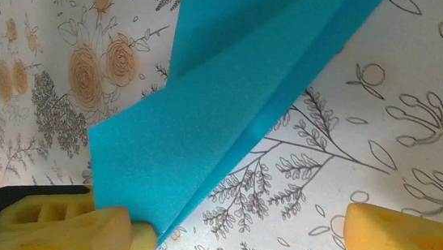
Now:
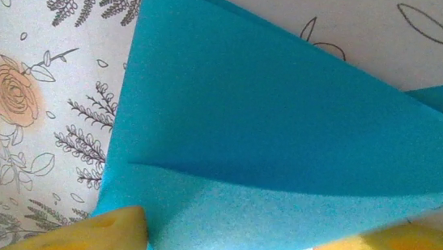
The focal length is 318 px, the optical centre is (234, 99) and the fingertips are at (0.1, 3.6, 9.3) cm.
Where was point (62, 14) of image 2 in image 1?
[163, 2]
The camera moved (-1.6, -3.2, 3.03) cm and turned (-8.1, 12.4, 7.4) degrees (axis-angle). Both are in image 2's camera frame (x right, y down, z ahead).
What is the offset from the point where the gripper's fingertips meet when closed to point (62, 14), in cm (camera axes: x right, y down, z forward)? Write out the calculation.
Match in image 1: (163, 2)
Lens distortion: small
Corrected for the turn = (163, 2) rotated by (8.1, -12.4, -7.4) degrees = (62, -44)
Parallax in y = -44 - 14 = -58 px
Pixels from centre = -44 - 99 = -143 px
Depth = (focal length * move down - pixels from centre * move ahead) / parallax = (318 * (-3.2) - (-143) * 3.03) / (-58) = (-1017.6 - (-433.29)) / (-58) = -584.31 / (-58) = 10.1 cm
Right of the camera = (x - centre x) * depth / focal length = (62 - 234) * 10.1 / 318 = -5.5 cm
Down from the camera = (y - centre y) * depth / focal length = (14 - 99) * 10.1 / 318 = -2.7 cm
Offset = (right, down, depth) - fingertips = (-5.5, -2.7, 10.1) - (0.1, 3.6, 9.3) = (-5.6, -6.3, 0.8) cm
Would closing now pinch that exact spot? no
